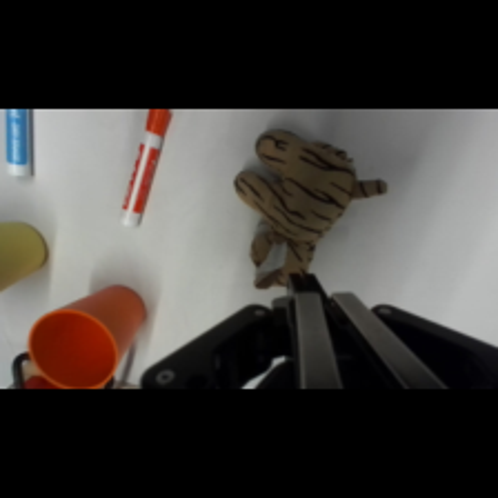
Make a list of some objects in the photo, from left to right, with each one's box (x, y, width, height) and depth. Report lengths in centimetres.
1. yellow cup: [0, 222, 49, 69], 26.4 cm
2. blue marker: [4, 109, 27, 67], 25.4 cm
3. orange cup: [29, 287, 118, 102], 28.1 cm
4. red marker: [122, 109, 49, 118], 26.2 cm
5. striped tiger plush toy: [236, 131, 151, 158], 20.5 cm

